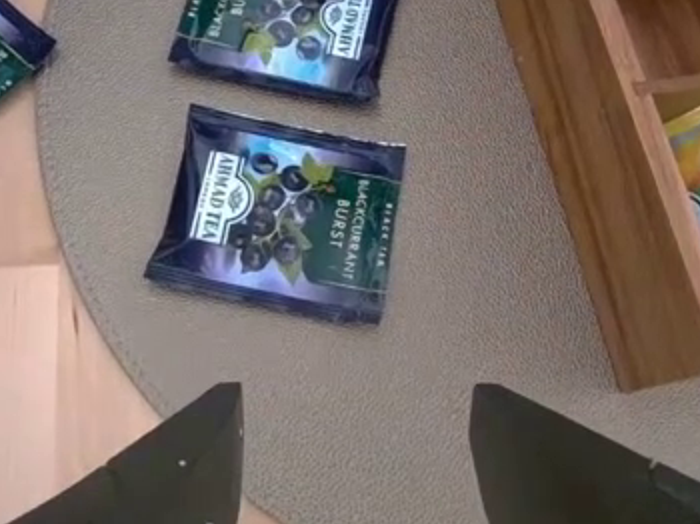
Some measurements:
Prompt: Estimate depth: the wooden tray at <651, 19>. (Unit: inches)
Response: Roughly 9.7 in

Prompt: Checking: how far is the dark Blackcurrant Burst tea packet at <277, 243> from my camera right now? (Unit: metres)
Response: Roughly 0.213 m

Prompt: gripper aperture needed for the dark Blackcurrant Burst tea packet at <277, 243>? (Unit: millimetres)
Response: Roughly 73 mm

